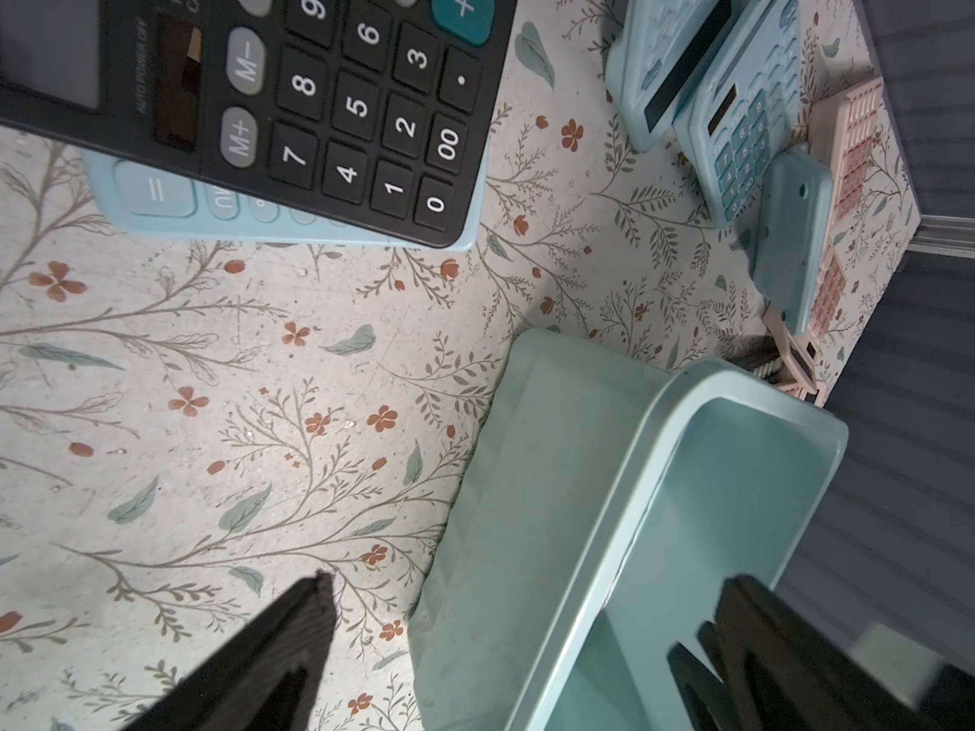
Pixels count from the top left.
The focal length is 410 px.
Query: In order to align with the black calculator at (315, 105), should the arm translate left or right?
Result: left
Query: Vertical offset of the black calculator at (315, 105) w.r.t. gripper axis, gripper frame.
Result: up: 99 millimeters
